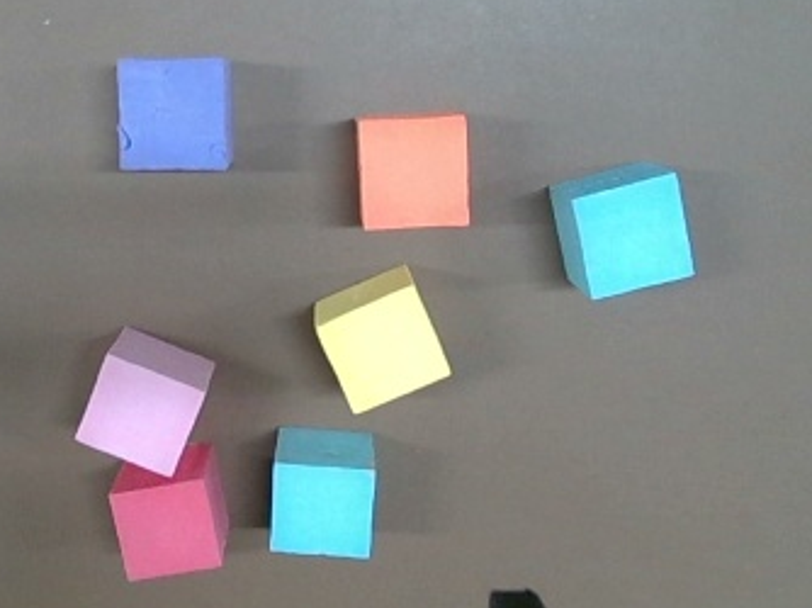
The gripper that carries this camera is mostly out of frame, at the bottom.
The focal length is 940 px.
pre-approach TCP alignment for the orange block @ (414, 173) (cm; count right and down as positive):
8.9, -6.6
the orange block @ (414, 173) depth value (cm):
51.8
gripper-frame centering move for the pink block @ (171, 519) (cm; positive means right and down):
-5.0, 14.4
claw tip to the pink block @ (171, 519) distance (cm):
42.4
